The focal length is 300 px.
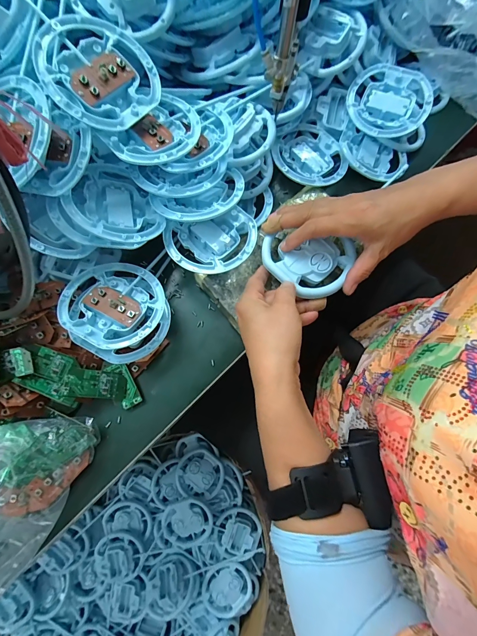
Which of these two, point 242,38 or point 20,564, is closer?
point 20,564

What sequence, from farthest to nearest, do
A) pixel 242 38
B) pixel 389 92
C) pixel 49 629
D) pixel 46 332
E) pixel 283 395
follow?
pixel 49 629 > pixel 389 92 > pixel 242 38 > pixel 46 332 > pixel 283 395

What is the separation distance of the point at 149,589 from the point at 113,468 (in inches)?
19.58

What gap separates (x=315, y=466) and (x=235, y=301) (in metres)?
0.191

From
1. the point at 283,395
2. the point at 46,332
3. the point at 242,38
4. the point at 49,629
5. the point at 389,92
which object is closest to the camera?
the point at 283,395

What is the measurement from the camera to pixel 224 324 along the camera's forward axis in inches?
14.45

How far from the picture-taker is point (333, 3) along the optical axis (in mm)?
385

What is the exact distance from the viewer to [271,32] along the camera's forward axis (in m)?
0.372

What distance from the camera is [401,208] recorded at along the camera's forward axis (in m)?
0.286

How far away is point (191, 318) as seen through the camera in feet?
1.211

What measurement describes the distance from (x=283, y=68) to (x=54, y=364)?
1.244ft

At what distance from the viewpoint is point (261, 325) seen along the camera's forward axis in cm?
26.9

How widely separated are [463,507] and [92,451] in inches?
12.56

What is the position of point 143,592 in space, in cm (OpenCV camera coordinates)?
(-20.5, 59.0, 64.2)

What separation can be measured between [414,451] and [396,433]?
1.6 cm

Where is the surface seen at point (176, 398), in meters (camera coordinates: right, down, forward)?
(-0.071, 0.093, 0.345)

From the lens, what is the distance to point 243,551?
0.635m

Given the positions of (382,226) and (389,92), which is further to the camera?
(389,92)

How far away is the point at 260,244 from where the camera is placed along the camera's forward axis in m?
0.371

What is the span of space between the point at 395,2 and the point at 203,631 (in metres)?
1.167

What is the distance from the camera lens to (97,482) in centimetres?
31.8

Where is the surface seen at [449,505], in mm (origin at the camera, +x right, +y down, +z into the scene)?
(106, 94, 151)

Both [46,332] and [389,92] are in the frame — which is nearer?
[46,332]
